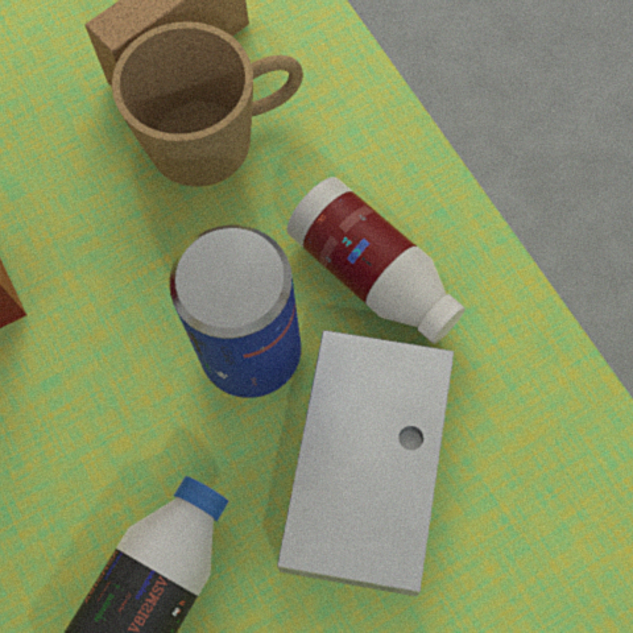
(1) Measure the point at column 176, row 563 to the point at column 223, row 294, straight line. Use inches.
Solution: 6.0
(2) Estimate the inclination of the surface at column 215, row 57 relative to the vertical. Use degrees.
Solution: 6
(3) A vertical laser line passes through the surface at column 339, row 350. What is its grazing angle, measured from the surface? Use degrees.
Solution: 90
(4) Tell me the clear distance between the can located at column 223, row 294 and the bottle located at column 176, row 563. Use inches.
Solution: 2.4
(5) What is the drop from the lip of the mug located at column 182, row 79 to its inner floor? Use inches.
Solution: 2.8
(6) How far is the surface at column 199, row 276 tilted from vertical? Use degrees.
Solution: 90
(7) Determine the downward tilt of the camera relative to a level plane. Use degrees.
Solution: 69
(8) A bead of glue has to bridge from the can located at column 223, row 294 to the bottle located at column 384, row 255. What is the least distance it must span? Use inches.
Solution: 1.4
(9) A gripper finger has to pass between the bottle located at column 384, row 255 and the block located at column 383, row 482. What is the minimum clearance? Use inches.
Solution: 0.2
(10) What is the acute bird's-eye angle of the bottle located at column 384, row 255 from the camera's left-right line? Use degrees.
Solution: 45
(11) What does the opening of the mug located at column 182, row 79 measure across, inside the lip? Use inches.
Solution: 3.2
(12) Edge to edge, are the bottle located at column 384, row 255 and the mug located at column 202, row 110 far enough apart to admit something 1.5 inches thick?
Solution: Yes.
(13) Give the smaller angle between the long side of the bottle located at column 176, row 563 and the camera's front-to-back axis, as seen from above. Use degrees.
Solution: 34
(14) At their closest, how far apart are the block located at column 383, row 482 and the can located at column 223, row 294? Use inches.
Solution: 0.5
